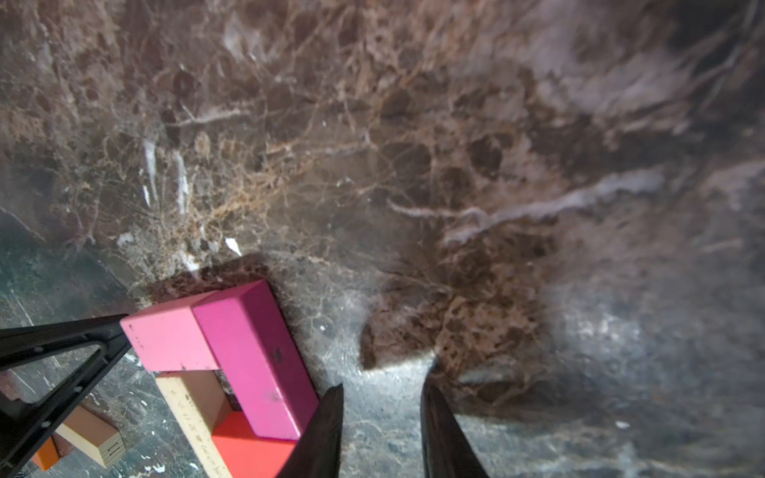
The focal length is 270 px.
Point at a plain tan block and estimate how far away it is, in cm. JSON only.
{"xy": [195, 395], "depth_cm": 13.1}
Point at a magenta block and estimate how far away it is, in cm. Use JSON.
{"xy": [240, 319], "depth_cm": 9.7}
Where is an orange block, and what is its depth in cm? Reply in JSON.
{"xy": [256, 457], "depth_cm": 12.2}
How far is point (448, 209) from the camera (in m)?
0.074
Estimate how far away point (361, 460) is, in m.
0.121
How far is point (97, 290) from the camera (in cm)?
16.4
